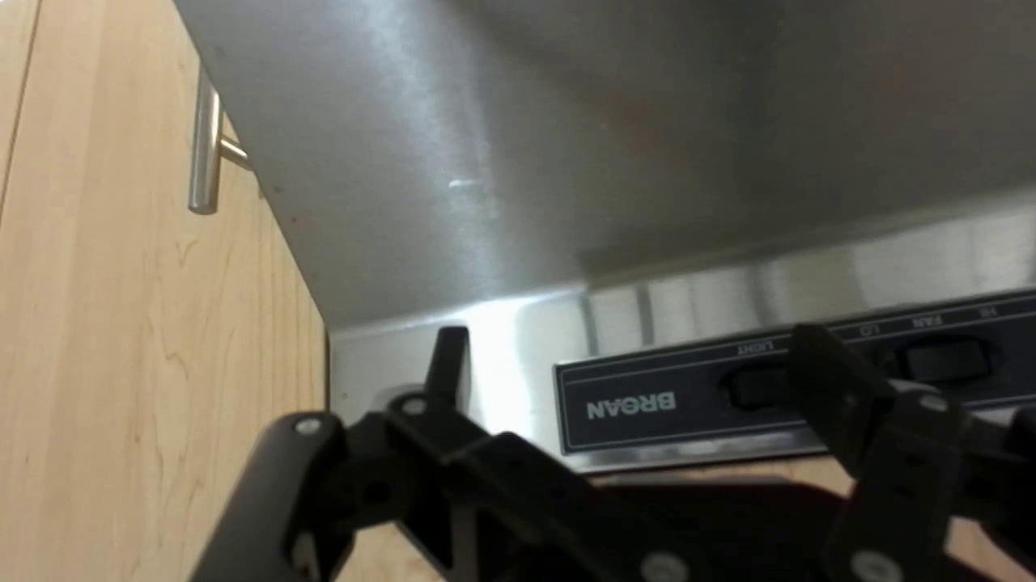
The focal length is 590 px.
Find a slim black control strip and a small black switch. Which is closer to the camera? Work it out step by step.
Slim black control strip: pixel (699, 390), depth ≈ 19.4 cm
Small black switch: pixel (948, 360), depth ≈ 16.9 cm
Comparison: 16.9 < 19.4
Closer to the camera: small black switch
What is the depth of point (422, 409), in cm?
11.3
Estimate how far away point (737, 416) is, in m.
0.188
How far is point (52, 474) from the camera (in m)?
0.301
